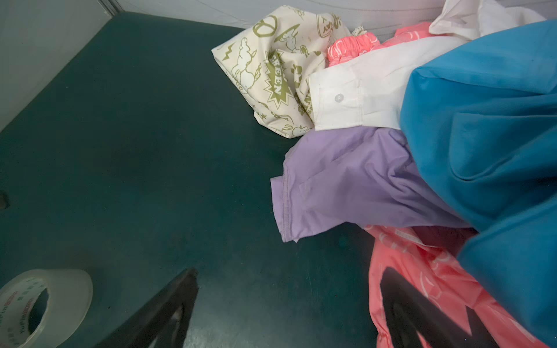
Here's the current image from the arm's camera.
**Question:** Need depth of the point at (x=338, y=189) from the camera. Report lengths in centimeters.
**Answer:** 24.7 cm

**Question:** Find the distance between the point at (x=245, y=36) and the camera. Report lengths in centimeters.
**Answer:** 23.7 cm

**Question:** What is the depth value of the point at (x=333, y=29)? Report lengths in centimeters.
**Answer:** 29.3 cm

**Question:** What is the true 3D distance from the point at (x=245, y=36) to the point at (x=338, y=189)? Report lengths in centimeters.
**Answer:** 21.0 cm

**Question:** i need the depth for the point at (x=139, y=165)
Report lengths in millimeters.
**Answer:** 364 mm

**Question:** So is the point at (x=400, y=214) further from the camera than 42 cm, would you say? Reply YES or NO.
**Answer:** NO

